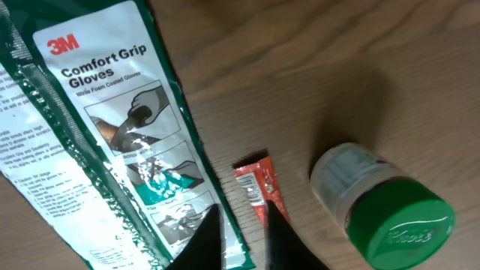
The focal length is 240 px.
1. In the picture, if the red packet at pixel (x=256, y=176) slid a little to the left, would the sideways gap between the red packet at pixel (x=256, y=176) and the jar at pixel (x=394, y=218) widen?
yes
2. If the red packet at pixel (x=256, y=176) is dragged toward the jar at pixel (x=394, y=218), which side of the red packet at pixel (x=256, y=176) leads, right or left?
right
